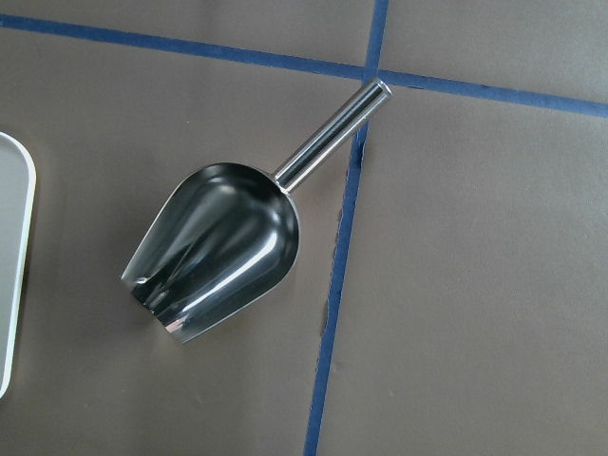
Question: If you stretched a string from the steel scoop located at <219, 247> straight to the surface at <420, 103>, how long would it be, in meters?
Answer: 0.186

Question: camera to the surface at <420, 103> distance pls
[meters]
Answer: 0.336

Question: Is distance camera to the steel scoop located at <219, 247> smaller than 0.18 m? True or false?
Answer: False.

